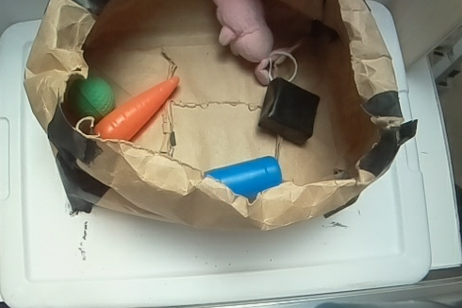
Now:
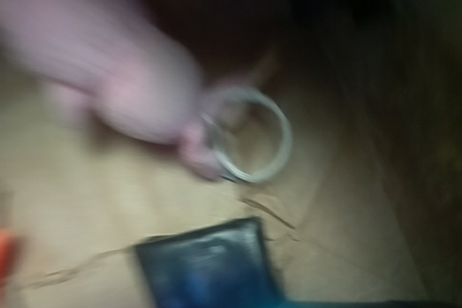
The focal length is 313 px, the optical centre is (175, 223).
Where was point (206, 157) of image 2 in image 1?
[265, 72]
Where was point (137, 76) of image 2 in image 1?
[255, 32]
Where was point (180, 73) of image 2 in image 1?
[267, 36]
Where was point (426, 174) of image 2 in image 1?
[346, 100]
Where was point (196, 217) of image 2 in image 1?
[254, 96]
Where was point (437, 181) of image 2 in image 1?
[350, 104]
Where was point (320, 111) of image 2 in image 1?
[312, 68]
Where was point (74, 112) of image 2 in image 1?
[227, 39]
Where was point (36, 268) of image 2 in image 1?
[184, 99]
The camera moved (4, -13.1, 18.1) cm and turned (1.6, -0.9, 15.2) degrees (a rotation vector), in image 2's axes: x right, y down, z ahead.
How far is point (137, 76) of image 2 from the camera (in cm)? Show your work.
Same point in image 1: (255, 32)
Lens distortion: too large to triangulate
Estimated depth ≈ 8.9 cm
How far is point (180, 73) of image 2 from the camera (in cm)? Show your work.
Same point in image 1: (267, 36)
Lens distortion: too large to triangulate
Estimated depth ≈ 9.4 cm
